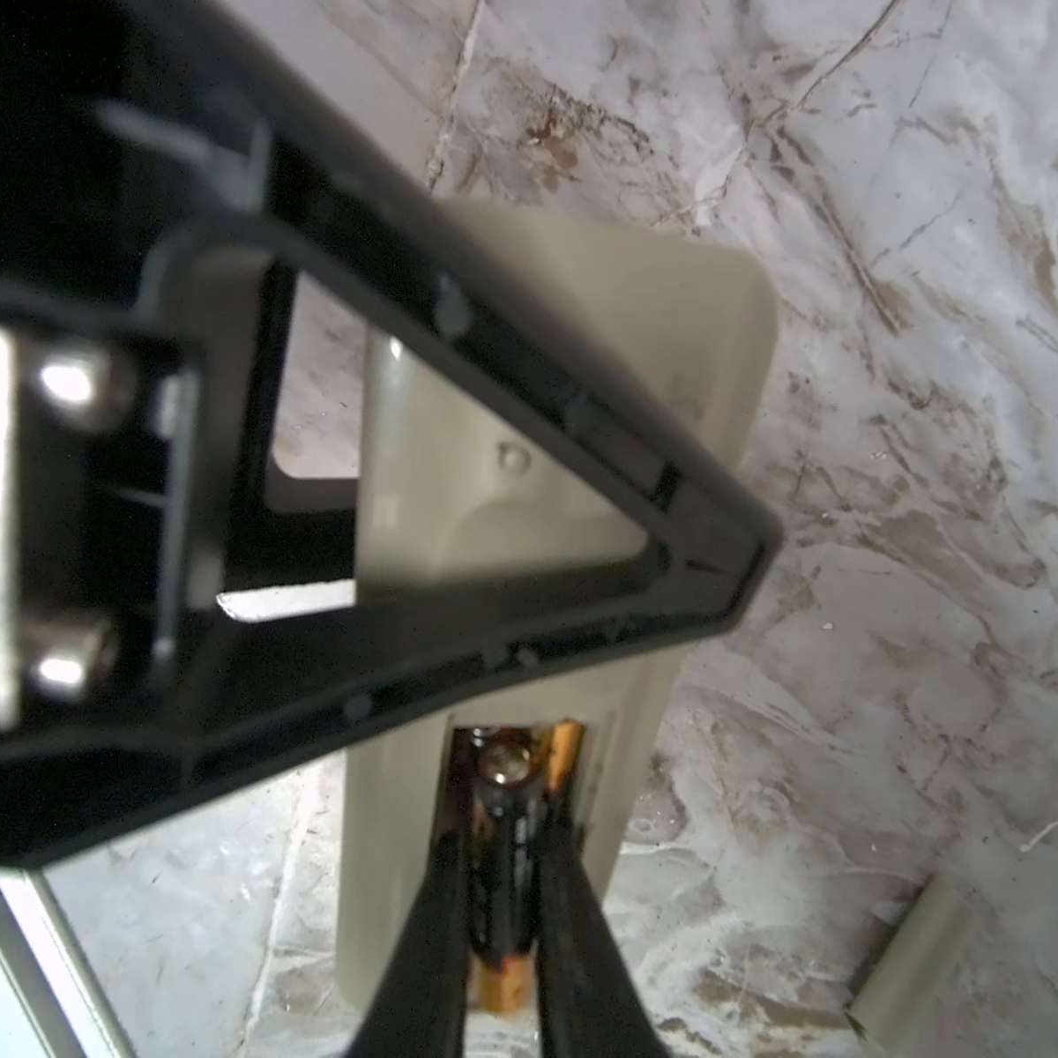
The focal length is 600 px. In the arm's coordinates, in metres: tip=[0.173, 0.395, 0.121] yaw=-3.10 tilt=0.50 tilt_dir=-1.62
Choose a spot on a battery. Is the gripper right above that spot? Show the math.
Battery: pixel (504, 879)
Spot straight below the gripper: (495, 862)
Error right in the image: about 0.001 m
Error up in the image: about 0.003 m
Image right, in the arm's axes = (cos(yaw), sin(yaw)) = (cos(-3.10), sin(-3.10)) = (-0.999, -0.042)
Image up, in the arm's axes = (-sin(yaw), cos(yaw)) = (0.042, -0.999)
Move = error right * image right + error up * image up = 0.001 * (-0.999, -0.042) + 0.003 * (0.042, -0.999) = (-0.001, -0.003) m
Goal = tip + move = (0.173, 0.395) + (-0.001, -0.003) = (0.172, 0.392) m
Length of the move = sqrt((-0.001)^2 + (-0.003)^2) = 0.003 m
Lined up (within 0.02 m)? 0.003 < 0.02, so yes
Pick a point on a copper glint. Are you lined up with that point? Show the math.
Copper glint: pixel (562, 747)
Spot straight below the gripper: (495, 862)
Error right in the image: about 0.010 m
Error up in the image: about 0.020 m
Image right, in the arm's axes = (cos(yaw), sin(yaw)) = (cos(-3.10), sin(-3.10)) = (-0.999, -0.042)
Image up, in the arm's axes = (-sin(yaw), cos(yaw)) = (0.042, -0.999)
Move = error right * image right + error up * image up = 0.010 * (-0.999, -0.042) + 0.020 * (0.042, -0.999) = (-0.009, -0.020) m
Goal = tip + move = (0.173, 0.395) + (-0.009, -0.020) = (0.164, 0.375) m
Length of the move = sqrt((-0.009)^2 + (-0.020)^2) = 0.022 m
Lined up (within 0.02 m)? 0.022 >= 0.02, so no
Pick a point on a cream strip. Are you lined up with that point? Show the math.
Cream strip: pixel (905, 963)
Spot straight below the gripper: (495, 862)
Error right in the image: about 0.147 m
Error up in the image: about -0.090 m
Image right, in the arm's axes = (cos(yaw), sin(yaw)) = (cos(-3.10), sin(-3.10)) = (-0.999, -0.042)
Image up, in the arm's axes = (-sin(yaw), cos(yaw)) = (0.042, -0.999)
Move = error right * image right + error up * image up = 0.147 * (-0.999, -0.042) + (-0.090) * (0.042, -0.999) = (-0.151, 0.084) m
Goal = tip + move = (0.173, 0.395) + (-0.151, 0.084) = (0.022, 0.479) m
Length of the move = sqrt((-0.151)^2 + 0.084^2) = 0.173 m
Lined up (within 0.02 m)? 0.173 >= 0.02, so no
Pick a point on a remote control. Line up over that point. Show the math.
Remote control: pixel (676, 301)
Spot straight below the gripper: (495, 862)
Error right in the image: about 0.018 m
Error up in the image: about 0.071 m
Image right, in the arm's axes = (cos(yaw), sin(yaw)) = (cos(-3.10), sin(-3.10)) = (-0.999, -0.042)
Image up, in the arm's axes = (-sin(yaw), cos(yaw)) = (0.042, -0.999)
Move = error right * image right + error up * image up = 0.018 * (-0.999, -0.042) + 0.071 * (0.042, -0.999) = (-0.015, -0.072) m
Goal = tip + move = (0.173, 0.395) + (-0.015, -0.072) = (0.158, 0.323) m
Length of the move = sqrt((-0.015)^2 + (-0.072)^2) = 0.074 m
Lined up to begin with (within 0.02 m)? 0.074 >= 0.02, so no
